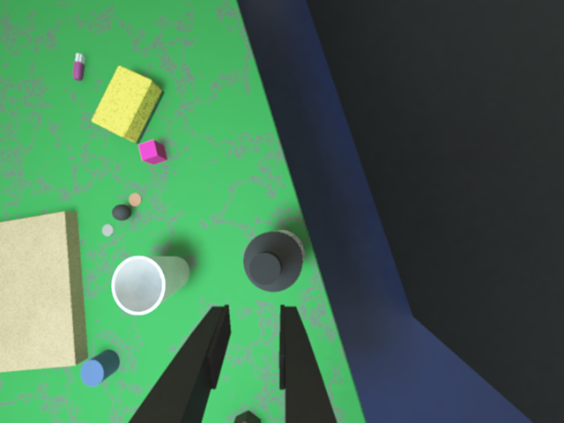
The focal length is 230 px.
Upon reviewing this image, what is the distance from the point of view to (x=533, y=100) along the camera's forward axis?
256 mm

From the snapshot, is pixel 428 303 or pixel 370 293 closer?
pixel 428 303

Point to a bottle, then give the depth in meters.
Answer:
[270,263], 0.217 meters

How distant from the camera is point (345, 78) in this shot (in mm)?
835

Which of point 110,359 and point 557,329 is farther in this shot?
point 110,359

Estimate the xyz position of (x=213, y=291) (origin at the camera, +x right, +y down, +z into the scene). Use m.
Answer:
(-0.110, 0.128, 0.371)

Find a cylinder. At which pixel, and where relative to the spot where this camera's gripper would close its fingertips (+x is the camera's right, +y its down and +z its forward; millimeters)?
(100, 367), offset (-266, 188, 242)

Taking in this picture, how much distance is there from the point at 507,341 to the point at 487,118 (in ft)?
1.29

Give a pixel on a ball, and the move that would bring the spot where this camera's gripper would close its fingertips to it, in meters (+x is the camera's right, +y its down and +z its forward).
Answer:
(122, 212), offset (-0.245, -0.050, 0.261)

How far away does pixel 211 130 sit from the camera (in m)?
0.39

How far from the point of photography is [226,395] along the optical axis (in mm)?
359

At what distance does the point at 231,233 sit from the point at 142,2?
452 mm

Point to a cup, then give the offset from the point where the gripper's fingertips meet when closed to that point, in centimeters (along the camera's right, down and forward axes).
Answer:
(146, 282), offset (-19.3, 5.6, 23.9)

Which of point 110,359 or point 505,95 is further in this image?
point 110,359

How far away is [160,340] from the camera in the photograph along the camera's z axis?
0.38 metres

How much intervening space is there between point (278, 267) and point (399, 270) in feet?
2.70

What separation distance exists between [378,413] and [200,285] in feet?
3.19

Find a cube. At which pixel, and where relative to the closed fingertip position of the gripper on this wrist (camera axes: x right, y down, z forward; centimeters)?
[152,152], offset (-19.3, -14.7, 25.7)

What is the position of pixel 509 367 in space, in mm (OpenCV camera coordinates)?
(423, 291, 430)

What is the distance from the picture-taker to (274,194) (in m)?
0.37

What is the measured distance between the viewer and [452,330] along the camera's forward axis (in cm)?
60.9

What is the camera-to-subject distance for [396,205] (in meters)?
0.73

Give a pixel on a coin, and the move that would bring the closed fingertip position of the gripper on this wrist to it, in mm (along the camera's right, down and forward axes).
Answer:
[135, 199], offset (-238, -72, 283)
